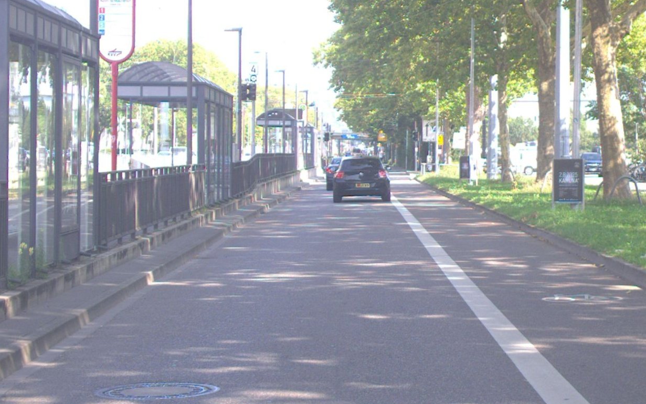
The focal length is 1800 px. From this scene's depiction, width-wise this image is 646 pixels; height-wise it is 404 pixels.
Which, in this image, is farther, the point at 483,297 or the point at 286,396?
the point at 483,297

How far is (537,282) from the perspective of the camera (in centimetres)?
2016

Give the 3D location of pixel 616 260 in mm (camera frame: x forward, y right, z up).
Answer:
(22763, 3728, -734)

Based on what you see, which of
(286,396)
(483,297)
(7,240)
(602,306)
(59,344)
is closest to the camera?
(286,396)

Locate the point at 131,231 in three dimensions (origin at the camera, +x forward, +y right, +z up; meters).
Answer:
(22.83, -2.41, -0.37)

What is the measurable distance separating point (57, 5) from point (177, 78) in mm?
22862

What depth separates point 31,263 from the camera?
16220mm

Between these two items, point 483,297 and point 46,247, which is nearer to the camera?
point 46,247

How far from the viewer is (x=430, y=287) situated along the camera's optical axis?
19.6 metres

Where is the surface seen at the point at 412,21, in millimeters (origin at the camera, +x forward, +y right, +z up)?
(73460, 3656, 7346)

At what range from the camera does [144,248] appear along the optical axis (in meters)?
22.9

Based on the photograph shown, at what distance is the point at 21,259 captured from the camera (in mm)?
15616

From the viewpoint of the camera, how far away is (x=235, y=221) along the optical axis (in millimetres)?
35789

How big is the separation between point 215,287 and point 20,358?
7405 mm

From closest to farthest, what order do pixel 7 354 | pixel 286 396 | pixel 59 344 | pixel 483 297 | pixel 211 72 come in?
pixel 286 396 < pixel 7 354 < pixel 59 344 < pixel 483 297 < pixel 211 72

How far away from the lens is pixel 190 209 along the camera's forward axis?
3013 centimetres

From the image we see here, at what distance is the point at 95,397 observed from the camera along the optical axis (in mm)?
11501

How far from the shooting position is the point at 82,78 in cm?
1889

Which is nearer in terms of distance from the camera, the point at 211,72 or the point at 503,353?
the point at 503,353

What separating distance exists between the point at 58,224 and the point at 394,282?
4.55m

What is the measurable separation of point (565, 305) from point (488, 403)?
21.4 ft

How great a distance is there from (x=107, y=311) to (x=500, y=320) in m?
3.68

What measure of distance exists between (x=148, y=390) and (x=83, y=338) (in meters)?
3.47
